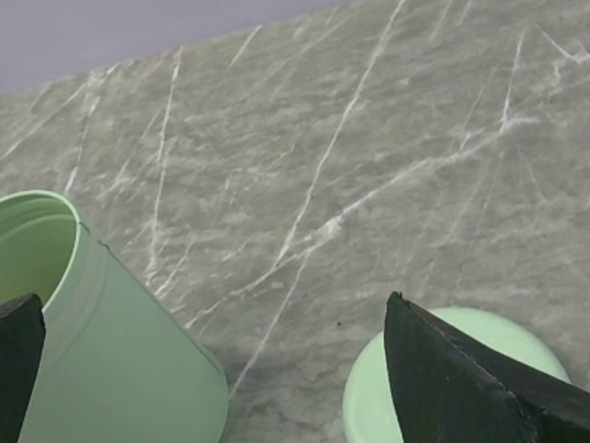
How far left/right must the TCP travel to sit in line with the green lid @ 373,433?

For the green lid @ 373,433: 2.9 in right.

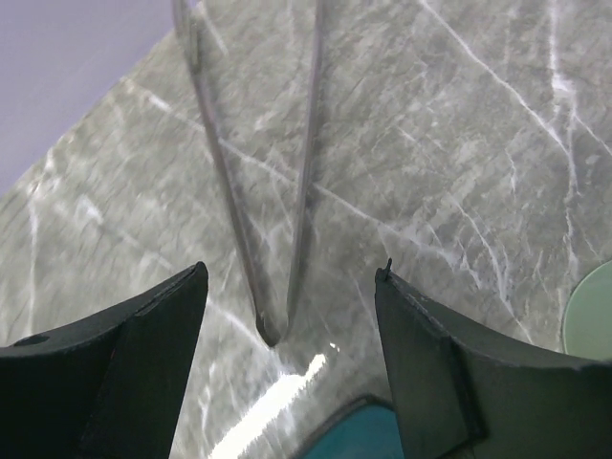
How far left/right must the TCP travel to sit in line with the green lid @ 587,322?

For the green lid @ 587,322: 6.7 in right.

